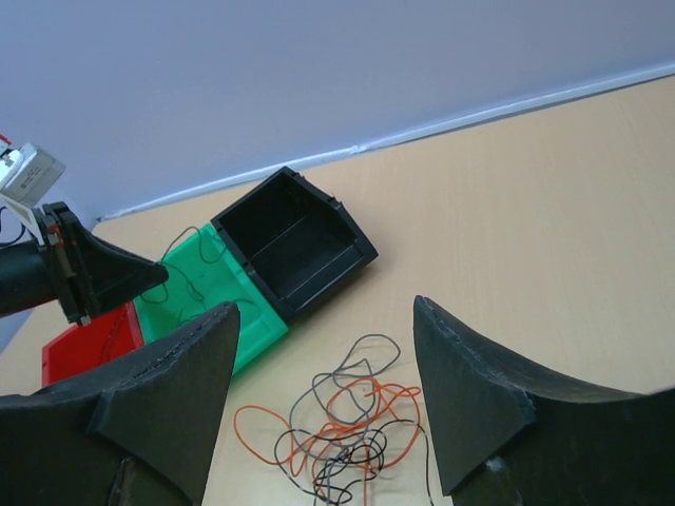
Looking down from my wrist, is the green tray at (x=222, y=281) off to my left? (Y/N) Y.
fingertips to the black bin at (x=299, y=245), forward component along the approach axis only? Around 276 millimetres.
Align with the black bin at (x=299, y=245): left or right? Left.
